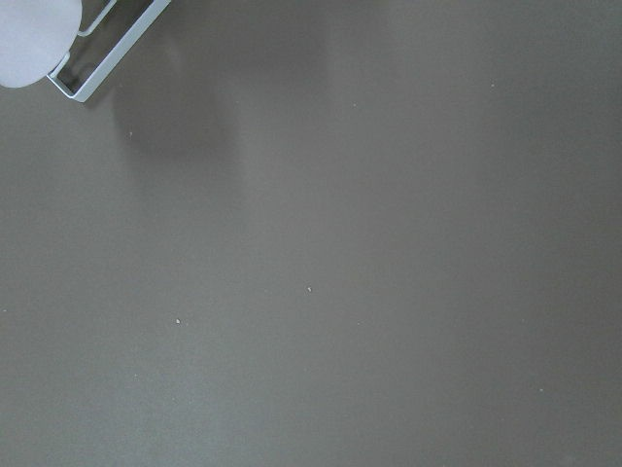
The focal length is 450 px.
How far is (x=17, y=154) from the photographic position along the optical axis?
1.215 feet

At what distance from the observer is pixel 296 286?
351mm

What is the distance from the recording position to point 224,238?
0.355m

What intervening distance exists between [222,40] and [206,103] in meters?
0.049

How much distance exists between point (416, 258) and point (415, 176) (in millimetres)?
61

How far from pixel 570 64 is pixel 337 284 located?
230mm

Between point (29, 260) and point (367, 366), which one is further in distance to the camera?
point (29, 260)

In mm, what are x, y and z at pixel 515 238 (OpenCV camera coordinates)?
(149, 2, 331)

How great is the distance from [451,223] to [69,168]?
0.305 m

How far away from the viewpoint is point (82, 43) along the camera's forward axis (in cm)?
35.6

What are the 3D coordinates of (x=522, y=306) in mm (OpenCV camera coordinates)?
(156, 52, 333)

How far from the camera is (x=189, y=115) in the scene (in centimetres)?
35.2

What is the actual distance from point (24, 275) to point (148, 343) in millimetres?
120

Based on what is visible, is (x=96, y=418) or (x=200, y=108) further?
(x=96, y=418)

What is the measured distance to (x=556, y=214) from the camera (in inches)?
12.87

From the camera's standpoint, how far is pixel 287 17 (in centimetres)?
33.9

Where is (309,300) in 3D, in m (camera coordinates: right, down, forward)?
(-0.001, 0.050, 0.351)

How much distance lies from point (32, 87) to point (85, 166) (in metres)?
0.078

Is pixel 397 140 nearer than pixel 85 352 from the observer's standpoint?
Yes

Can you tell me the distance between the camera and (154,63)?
352mm

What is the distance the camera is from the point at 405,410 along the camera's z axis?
34.8cm
